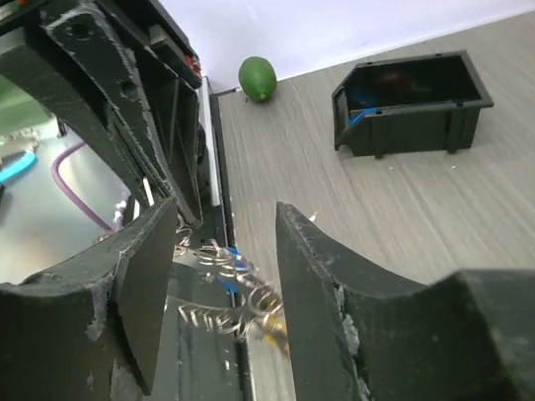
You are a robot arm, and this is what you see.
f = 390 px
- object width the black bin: 12.9 cm
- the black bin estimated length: 19.3 cm
